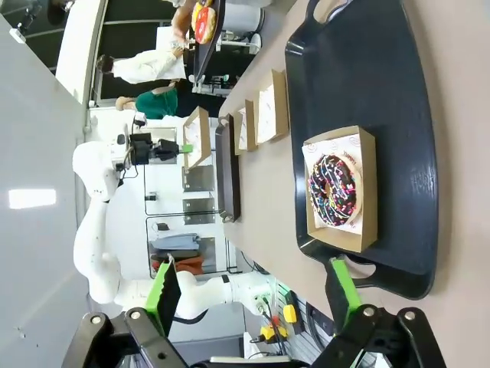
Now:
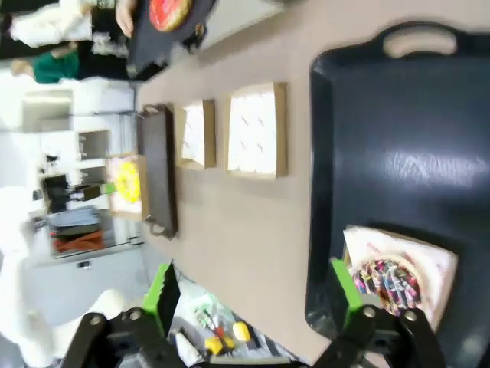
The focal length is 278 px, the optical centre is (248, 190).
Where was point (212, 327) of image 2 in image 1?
[268, 314]
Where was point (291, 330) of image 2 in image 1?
[298, 271]
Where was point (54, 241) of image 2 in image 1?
[154, 262]
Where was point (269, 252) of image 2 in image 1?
[283, 201]
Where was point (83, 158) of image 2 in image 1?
[186, 189]
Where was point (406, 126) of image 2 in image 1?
[334, 64]
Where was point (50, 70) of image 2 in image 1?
[152, 106]
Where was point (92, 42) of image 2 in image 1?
[191, 83]
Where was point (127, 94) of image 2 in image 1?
hidden
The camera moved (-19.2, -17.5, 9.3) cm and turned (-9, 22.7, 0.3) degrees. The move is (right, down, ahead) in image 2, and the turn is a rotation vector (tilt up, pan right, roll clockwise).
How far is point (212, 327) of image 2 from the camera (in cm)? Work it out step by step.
Match in image 1: (268, 314)
Lens distortion: too large to triangulate
Depth ~ 92.9 cm
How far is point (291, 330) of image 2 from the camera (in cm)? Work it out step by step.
Match in image 1: (298, 271)
Lens distortion: too large to triangulate
Depth ~ 44.9 cm
